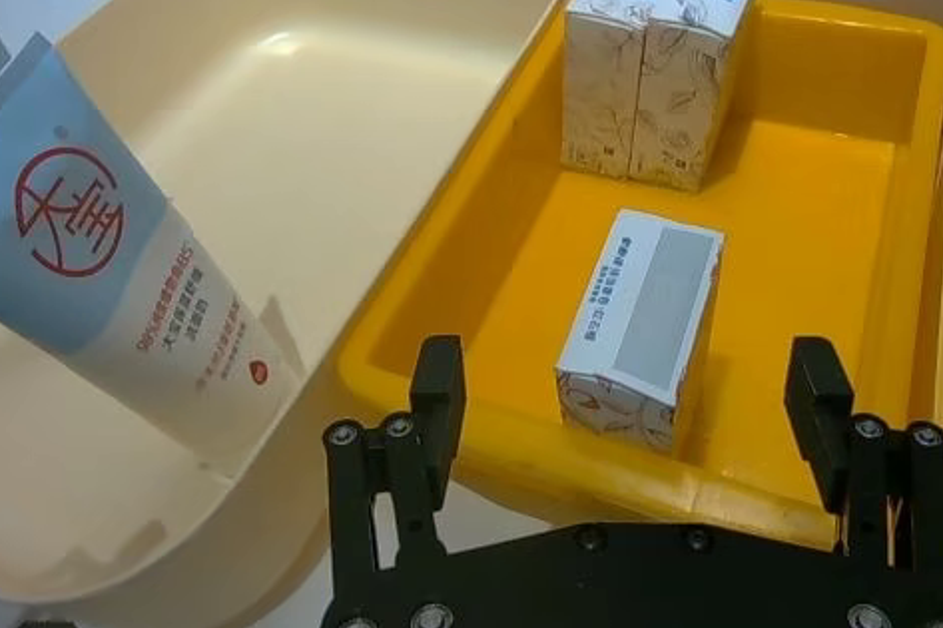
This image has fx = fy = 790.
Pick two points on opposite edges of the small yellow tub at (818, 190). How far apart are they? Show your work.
Real size ≈ 18.0 cm
Edge pixels: (412, 229), (917, 289)
Size in pixels = √((917 − 412)² + (289 − 229)²) = 509 px
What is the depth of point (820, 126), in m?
0.401
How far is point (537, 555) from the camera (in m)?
0.120
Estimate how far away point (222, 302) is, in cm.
28.0
